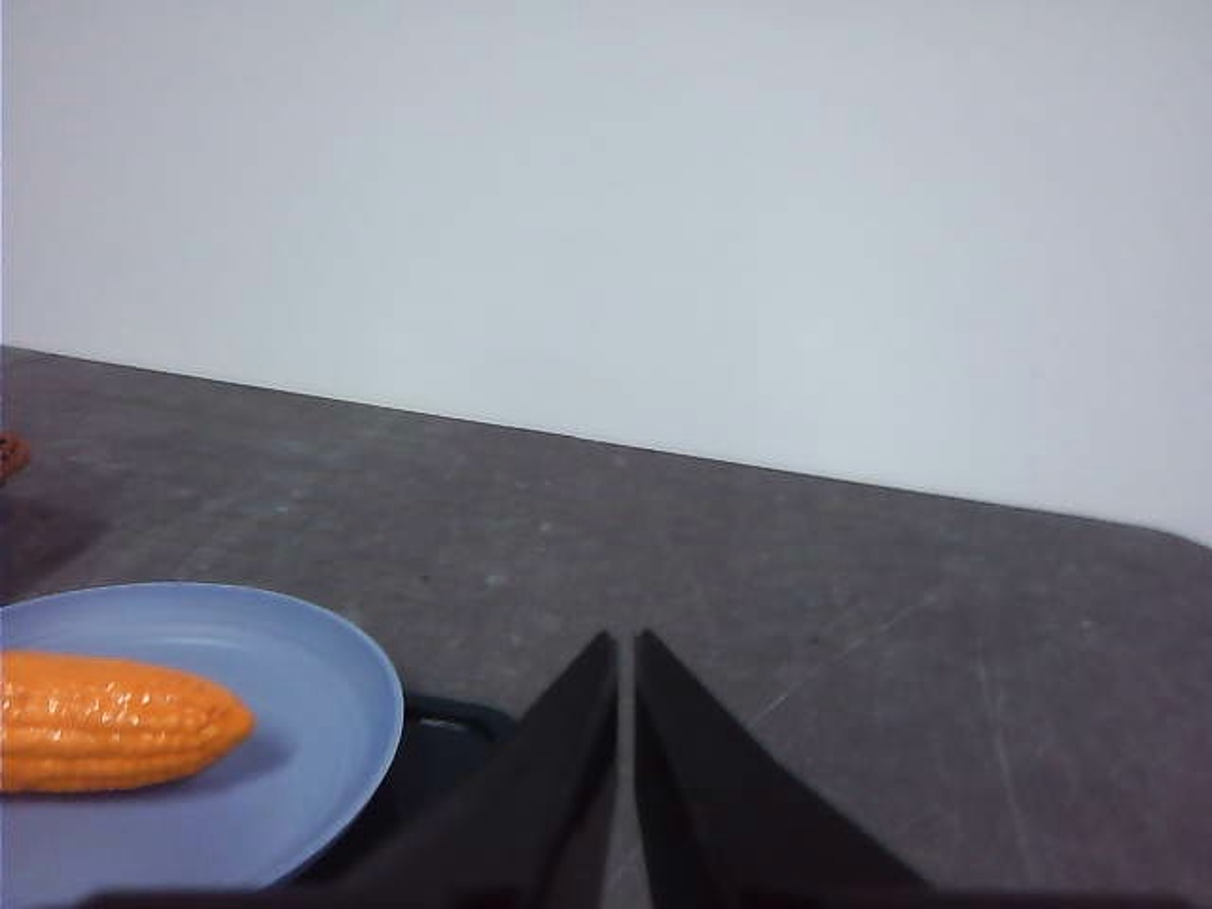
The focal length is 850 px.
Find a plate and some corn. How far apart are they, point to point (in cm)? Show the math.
Plate: pixel (324, 728), depth ≈ 35.0 cm
Corn: pixel (114, 720), depth ≈ 29.3 cm
Gap in the image plane ≈ 5.6 cm
Depth gap = 35.0 - 29.3 = 5.7 cm
Straight-line distance = sqrt(gap in the image plane^2 + depth gap^2) = sqrt(5.6^2 + 5.7^2) = 8.0 cm
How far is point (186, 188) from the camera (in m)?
0.71
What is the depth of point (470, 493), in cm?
61.7
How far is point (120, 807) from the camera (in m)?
0.30
